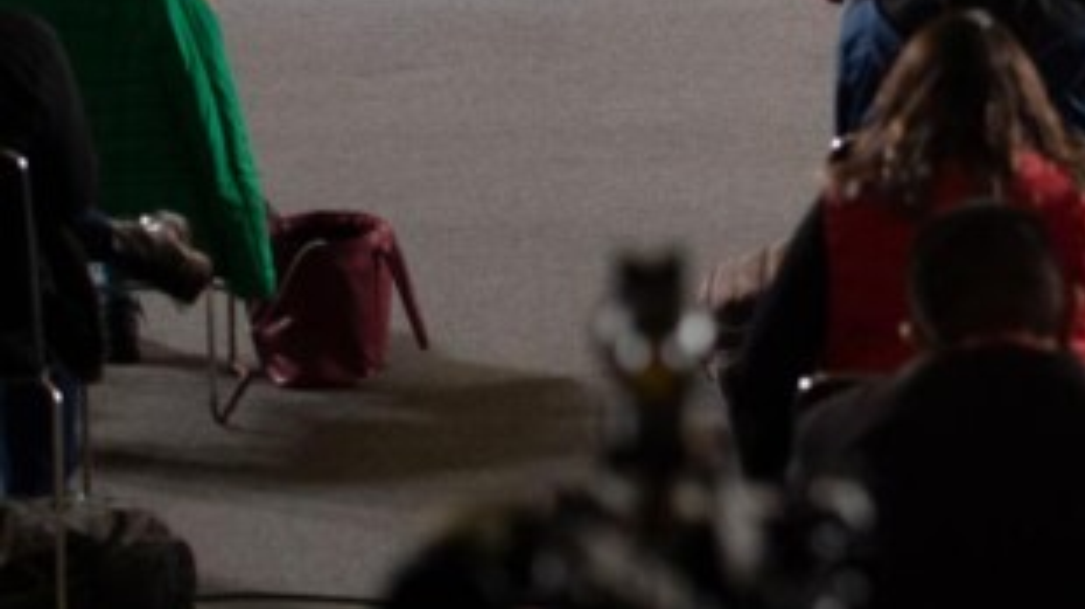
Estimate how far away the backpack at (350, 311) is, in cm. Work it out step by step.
Edges: (339, 208), (339, 390)
Physical size ≈ 24.2 cm
Apparent size = 390 - 208 = 182 px
Focal length ≈ 7590 px
Distance = focal length · physical size / apparent size = 7590 · 24.2 / 182 = 1009.2 cm
